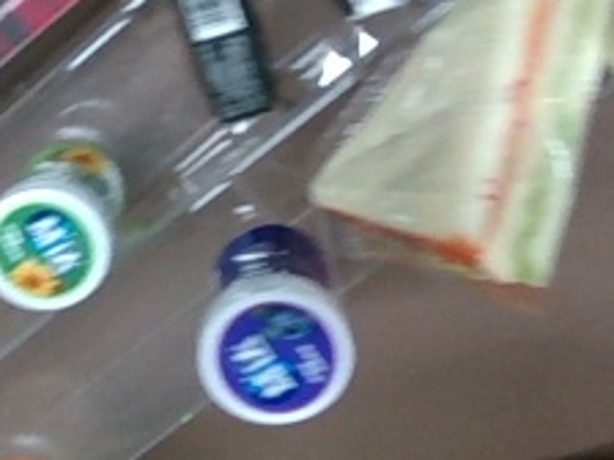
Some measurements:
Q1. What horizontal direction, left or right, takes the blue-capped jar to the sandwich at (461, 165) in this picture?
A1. Right

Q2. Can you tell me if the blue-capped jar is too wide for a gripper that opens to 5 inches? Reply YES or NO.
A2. NO

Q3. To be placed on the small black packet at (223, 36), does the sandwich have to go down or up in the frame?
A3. Up

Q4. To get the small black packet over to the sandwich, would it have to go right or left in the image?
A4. Right

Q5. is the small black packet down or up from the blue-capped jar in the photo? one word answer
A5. Up

